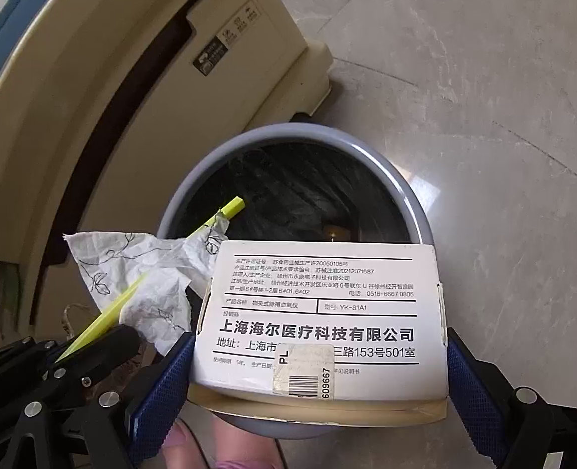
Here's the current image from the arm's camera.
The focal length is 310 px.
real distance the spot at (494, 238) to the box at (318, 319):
0.38 metres
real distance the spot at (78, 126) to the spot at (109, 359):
0.25 metres
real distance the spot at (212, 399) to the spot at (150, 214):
0.34 metres
